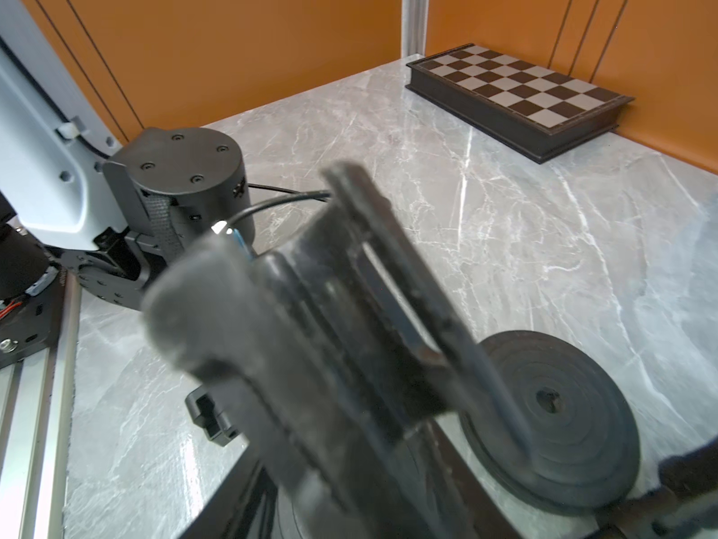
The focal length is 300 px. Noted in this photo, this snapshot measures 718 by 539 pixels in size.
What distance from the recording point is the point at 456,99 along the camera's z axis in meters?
0.49

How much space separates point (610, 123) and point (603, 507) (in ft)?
1.52

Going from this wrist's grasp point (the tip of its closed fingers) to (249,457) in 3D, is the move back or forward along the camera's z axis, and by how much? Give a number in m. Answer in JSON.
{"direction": "back", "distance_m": 0.020}

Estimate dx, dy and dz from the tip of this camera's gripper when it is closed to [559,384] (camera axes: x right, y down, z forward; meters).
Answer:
(0.141, 0.025, 0.120)

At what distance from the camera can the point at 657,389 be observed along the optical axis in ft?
0.76

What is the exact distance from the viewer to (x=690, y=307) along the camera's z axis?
0.27 metres

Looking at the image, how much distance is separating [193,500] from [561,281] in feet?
1.13

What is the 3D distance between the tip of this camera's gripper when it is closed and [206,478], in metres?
0.18

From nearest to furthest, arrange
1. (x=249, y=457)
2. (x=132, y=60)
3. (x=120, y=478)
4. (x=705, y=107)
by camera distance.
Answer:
(x=249, y=457) < (x=120, y=478) < (x=705, y=107) < (x=132, y=60)

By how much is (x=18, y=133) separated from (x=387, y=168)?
35.9 centimetres

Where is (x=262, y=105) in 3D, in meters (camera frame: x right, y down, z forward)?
(-0.208, -0.329, 0.636)

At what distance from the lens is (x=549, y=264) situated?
30.6 cm

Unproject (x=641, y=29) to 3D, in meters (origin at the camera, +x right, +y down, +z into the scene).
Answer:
(0.365, -0.289, 0.394)

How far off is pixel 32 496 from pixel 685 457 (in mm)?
432

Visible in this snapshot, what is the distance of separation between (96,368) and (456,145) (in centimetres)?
49.5

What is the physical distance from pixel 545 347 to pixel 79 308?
1.479ft

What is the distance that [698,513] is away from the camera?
165 millimetres

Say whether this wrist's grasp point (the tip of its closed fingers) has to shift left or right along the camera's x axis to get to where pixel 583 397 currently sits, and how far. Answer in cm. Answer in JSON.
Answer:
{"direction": "right", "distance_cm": 15.3}

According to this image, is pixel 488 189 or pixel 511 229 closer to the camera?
pixel 511 229

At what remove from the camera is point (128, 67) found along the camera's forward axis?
49.3 centimetres

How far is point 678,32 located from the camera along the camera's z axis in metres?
0.37

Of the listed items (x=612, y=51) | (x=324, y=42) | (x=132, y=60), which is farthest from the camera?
(x=324, y=42)

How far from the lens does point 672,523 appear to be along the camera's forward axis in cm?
16.4

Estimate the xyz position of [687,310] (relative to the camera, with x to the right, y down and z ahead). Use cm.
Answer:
(27.9, 3.2, 26.6)

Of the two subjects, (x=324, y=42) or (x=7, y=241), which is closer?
(x=7, y=241)

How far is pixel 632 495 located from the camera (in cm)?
19.4

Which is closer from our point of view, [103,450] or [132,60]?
[103,450]
